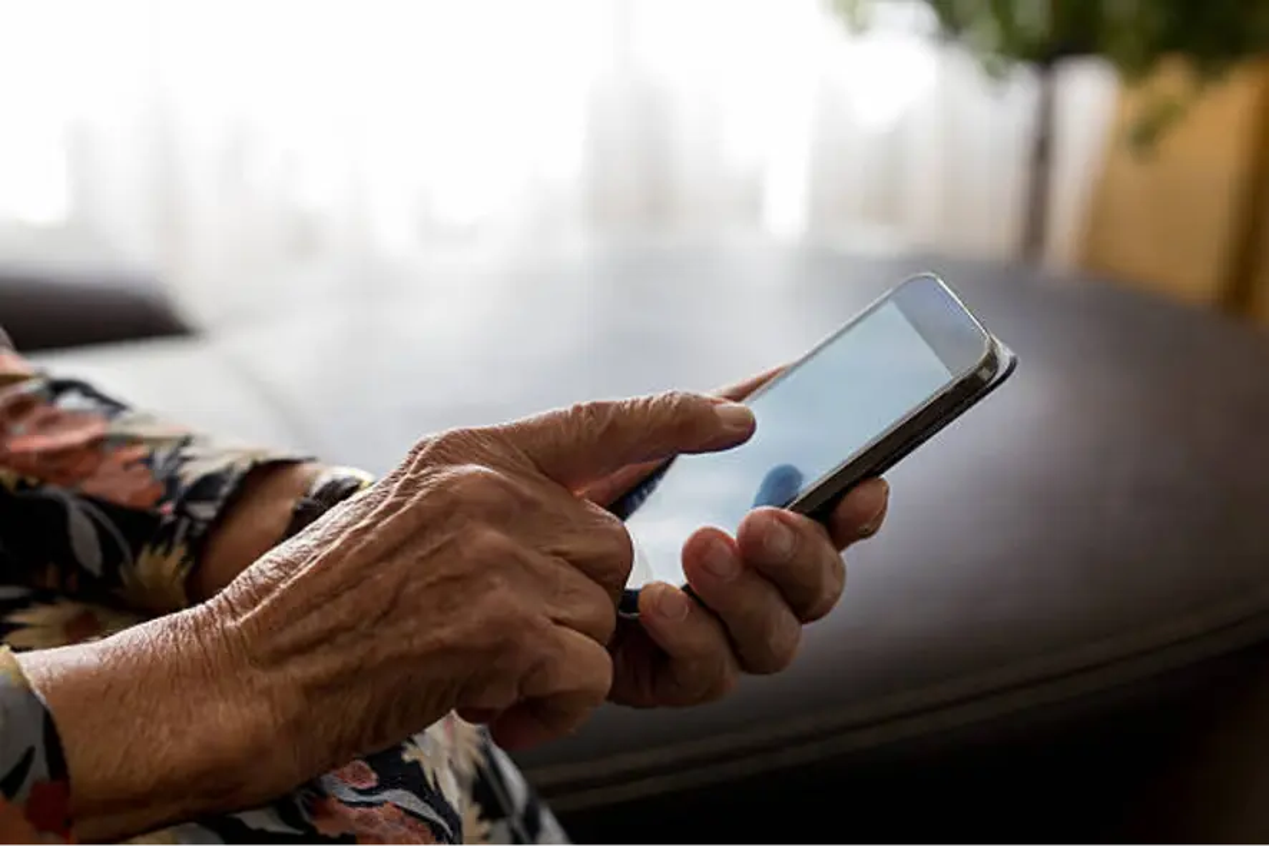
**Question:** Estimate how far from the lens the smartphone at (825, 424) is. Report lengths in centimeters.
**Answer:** Estimated at 70.2 cm.

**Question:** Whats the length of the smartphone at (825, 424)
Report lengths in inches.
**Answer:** Maybe 5.0 in.

